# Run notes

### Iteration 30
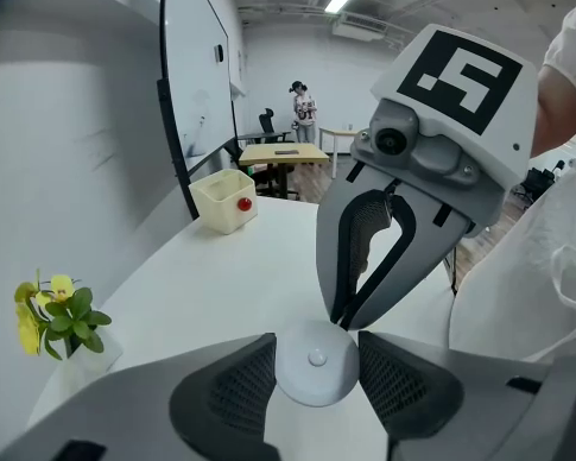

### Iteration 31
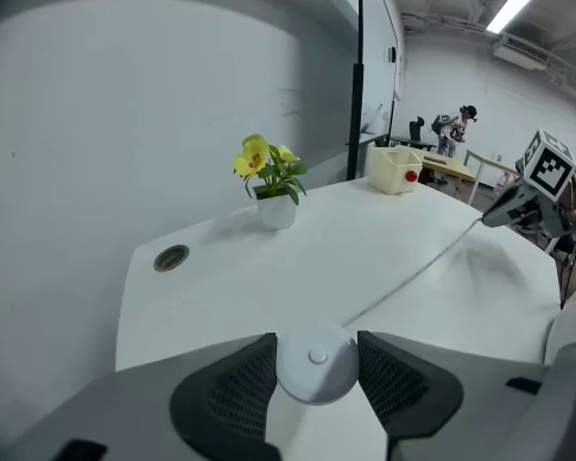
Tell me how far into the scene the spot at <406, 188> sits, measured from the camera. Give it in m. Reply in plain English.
0.425 m from the camera.
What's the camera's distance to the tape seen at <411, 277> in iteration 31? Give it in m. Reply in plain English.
About 0.209 m.
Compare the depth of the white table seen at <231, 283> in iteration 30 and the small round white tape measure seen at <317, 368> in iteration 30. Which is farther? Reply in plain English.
The white table lies farther out.
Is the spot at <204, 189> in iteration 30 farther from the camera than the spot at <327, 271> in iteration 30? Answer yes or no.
Yes
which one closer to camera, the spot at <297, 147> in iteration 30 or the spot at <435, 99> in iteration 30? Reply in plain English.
The spot at <435, 99> in iteration 30, I think.
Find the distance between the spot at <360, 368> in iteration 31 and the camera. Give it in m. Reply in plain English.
It's 0.077 m away.
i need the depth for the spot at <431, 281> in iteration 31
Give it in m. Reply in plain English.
Depth: 0.196 m.
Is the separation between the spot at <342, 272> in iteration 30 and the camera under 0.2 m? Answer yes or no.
Yes
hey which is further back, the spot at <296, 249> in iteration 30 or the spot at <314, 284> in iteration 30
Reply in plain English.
The spot at <296, 249> in iteration 30 lies farther out.
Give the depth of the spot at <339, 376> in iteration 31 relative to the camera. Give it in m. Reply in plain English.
0.072 m or so.
